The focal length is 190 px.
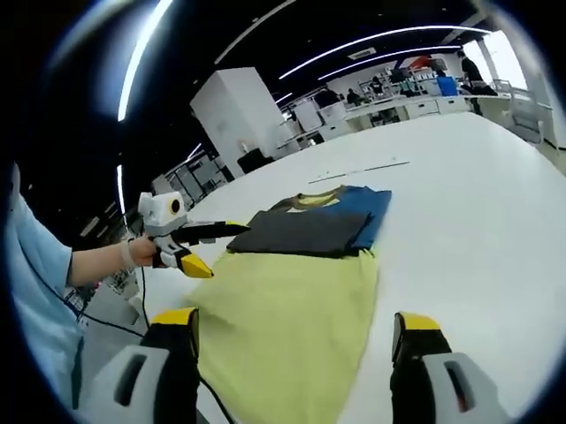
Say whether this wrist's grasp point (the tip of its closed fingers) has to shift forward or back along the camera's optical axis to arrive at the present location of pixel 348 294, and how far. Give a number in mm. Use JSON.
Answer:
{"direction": "forward", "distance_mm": 60}

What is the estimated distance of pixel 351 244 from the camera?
9.37 inches

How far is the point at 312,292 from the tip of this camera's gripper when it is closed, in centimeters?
9.1

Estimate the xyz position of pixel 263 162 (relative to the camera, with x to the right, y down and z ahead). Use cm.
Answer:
(-45.0, -95.6, 264.8)

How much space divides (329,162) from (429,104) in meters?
1.854

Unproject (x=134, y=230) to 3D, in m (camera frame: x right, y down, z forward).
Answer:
(-4.788, 0.092, 4.146)

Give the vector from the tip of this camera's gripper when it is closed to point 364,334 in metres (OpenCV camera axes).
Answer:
(0.054, 0.042, 0.013)

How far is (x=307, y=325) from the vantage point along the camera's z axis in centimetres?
18.0

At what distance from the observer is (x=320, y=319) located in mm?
178

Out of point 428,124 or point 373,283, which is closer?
point 373,283

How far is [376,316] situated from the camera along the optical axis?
0.498 feet

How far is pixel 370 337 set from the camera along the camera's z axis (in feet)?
0.451

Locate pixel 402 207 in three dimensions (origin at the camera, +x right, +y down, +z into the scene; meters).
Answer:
(0.173, -0.031, 0.258)

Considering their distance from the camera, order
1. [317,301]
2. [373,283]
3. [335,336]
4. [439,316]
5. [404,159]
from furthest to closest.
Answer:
[404,159] → [317,301] → [373,283] → [335,336] → [439,316]

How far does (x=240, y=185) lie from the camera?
46.86 inches

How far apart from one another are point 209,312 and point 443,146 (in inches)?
25.89

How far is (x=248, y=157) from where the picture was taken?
2.581 m

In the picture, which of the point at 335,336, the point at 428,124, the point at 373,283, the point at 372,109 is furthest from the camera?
the point at 372,109

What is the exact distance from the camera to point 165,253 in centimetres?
22.0

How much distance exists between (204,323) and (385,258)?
11.22 inches

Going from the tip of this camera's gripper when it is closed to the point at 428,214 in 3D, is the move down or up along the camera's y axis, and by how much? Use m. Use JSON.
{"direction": "up", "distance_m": 0.074}

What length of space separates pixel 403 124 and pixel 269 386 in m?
0.995

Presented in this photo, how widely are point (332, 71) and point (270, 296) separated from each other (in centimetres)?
682.1

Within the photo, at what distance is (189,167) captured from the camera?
5236 mm

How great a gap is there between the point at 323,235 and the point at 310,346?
173 millimetres

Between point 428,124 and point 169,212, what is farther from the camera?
point 428,124

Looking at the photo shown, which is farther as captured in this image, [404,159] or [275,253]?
[404,159]
